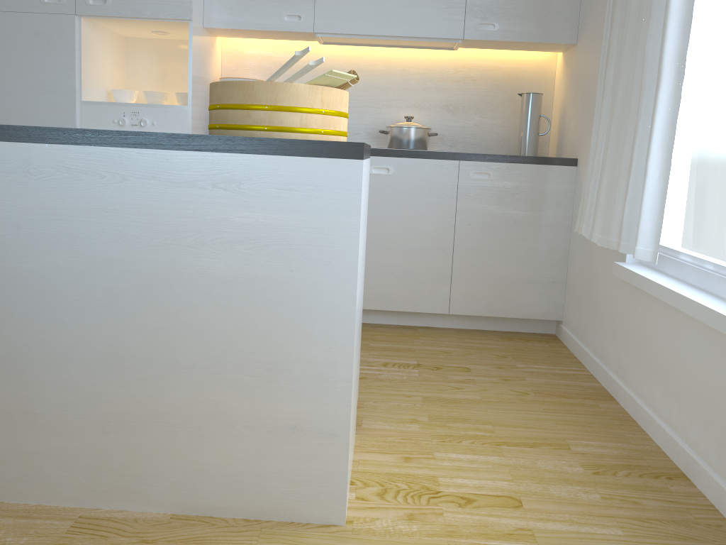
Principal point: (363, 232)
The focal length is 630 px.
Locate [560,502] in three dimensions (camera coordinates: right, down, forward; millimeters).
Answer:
(543, 742, 1726)

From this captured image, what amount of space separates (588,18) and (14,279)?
2.83 meters

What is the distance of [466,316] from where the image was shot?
135 inches

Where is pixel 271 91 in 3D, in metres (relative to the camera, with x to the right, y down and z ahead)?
(-0.22, -0.34, 1.53)

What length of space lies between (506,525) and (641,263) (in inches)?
51.5

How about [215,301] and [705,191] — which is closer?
[215,301]

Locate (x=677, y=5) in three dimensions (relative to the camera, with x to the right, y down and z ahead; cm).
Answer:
(102, -74, 204)

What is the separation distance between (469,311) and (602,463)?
140 cm

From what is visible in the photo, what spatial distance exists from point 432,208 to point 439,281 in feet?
1.26

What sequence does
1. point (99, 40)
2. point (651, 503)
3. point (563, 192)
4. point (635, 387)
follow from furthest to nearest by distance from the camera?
1. point (99, 40)
2. point (563, 192)
3. point (635, 387)
4. point (651, 503)

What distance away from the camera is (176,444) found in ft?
5.12

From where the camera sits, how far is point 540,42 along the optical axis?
3.34m

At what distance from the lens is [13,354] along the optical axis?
5.07 feet

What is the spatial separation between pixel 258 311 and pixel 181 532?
22.2 inches

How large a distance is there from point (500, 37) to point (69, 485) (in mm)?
2832

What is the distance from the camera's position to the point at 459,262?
3.29 meters

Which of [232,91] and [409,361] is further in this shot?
[409,361]

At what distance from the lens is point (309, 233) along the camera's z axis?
1481 millimetres

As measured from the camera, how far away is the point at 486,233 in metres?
3.27

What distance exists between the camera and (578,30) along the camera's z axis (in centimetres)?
332

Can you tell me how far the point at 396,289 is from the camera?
332 centimetres

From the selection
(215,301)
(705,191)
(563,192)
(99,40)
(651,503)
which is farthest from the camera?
(99,40)

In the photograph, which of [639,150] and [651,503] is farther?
[639,150]
